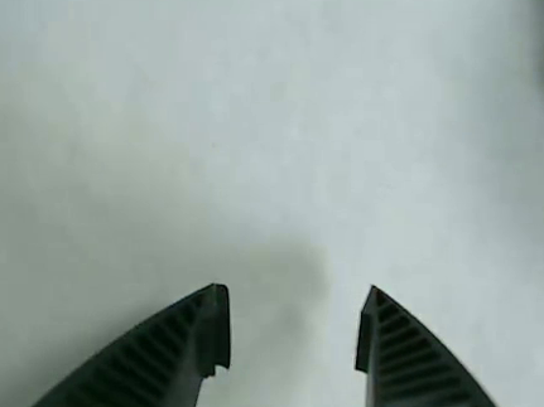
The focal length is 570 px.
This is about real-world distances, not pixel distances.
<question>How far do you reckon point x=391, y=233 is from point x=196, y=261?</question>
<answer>0.048 meters or so.</answer>
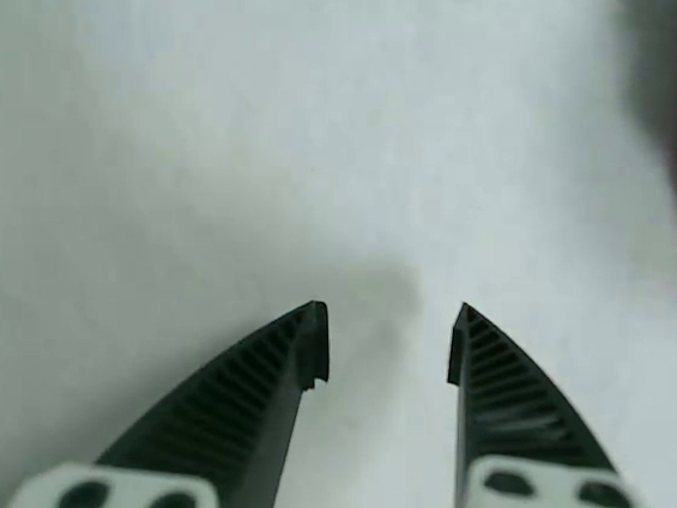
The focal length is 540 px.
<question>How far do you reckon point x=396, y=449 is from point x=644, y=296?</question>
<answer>0.076 meters or so.</answer>
